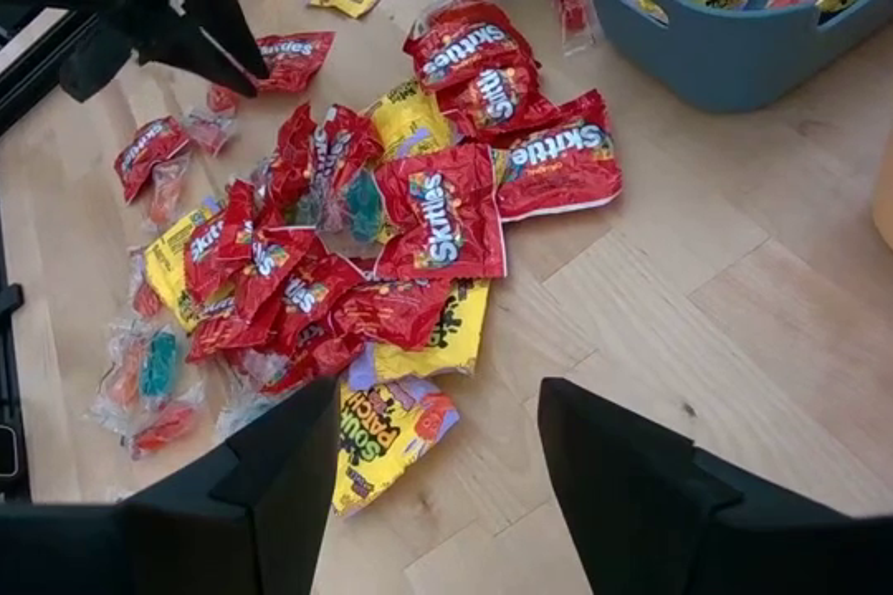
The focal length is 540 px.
[request] Which way, right or left, is the correct direction to pan the camera to centre the blue bin @ (730,57)?
[reply] right
[request] Starting from the centre of the picture, which direction leads toward the yellow bin @ (888,182), right or left?
[reply] right
[request] Would the yellow bin @ (888,182) have to move rightward in the picture to reach its centre?
[reply] no
